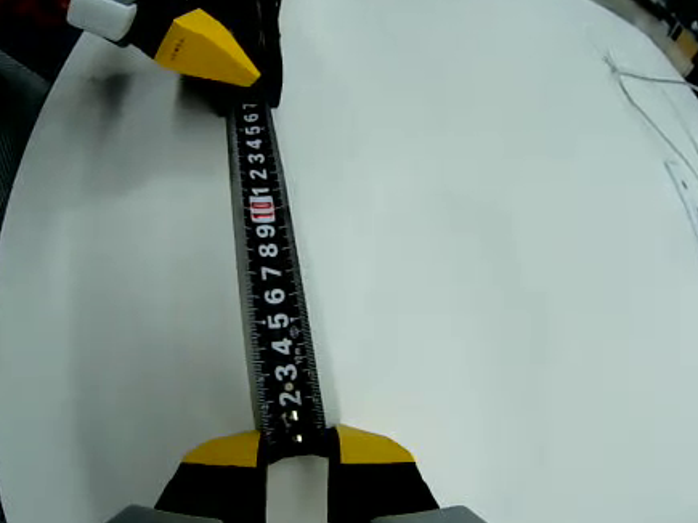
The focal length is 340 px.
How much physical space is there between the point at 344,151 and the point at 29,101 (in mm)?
282

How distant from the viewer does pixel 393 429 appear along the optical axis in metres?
0.128

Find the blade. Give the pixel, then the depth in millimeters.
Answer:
[267,270], 123 millimeters

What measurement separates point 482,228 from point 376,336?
78mm

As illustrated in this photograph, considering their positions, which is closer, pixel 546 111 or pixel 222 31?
pixel 222 31

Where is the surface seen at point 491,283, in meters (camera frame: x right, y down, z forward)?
(0.070, 0.010, 0.155)

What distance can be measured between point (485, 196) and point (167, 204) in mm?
167

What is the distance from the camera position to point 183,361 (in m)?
0.127

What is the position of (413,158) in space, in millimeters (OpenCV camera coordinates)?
(35, -55, 175)

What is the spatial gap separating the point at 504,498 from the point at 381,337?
0.103 metres

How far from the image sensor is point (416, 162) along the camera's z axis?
0.174 metres

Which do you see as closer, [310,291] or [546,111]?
[310,291]

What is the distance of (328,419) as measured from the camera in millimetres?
126

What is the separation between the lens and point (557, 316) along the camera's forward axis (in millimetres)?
154

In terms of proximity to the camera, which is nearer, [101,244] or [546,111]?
[101,244]

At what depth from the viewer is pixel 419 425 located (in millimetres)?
129

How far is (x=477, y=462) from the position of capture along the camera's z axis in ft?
0.411

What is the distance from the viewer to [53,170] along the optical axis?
15.3 centimetres
